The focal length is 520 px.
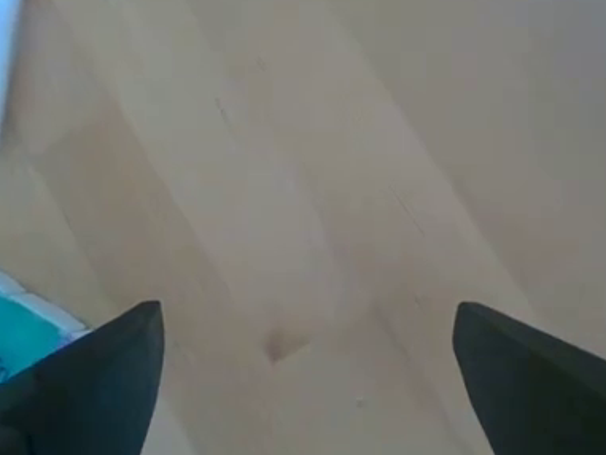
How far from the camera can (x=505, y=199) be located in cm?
19.7

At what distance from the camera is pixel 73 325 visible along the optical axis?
0.683ft

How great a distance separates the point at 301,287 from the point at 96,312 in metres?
0.089

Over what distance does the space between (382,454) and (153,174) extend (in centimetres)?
14.5

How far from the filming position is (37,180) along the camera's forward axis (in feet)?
0.721

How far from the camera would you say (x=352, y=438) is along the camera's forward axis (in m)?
0.200

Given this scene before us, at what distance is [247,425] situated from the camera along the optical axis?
0.670ft

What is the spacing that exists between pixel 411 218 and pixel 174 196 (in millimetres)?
96

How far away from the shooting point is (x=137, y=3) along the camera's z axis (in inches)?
8.55

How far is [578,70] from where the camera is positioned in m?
0.195

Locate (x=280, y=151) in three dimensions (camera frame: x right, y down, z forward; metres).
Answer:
(-0.009, -0.030, 0.207)

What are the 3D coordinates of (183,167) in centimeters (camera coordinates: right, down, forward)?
(-5.0, -2.5, 21.2)

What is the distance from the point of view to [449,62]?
7.90 inches

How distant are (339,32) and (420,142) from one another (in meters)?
0.055

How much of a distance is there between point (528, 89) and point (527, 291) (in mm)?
76

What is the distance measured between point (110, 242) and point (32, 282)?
0.135 ft

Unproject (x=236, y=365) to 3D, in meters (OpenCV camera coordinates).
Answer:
(-0.027, 0.056, 0.206)

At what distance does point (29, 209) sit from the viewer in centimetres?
22.0
